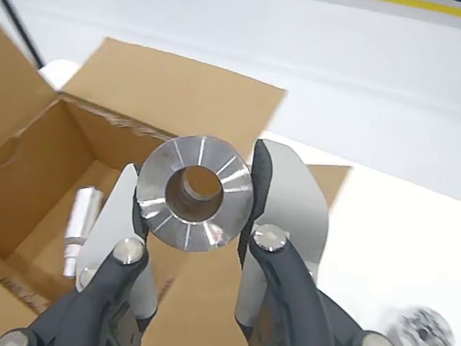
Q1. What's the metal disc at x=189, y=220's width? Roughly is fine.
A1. 0.04 m.

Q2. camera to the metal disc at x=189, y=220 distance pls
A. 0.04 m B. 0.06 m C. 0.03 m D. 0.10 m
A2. D.

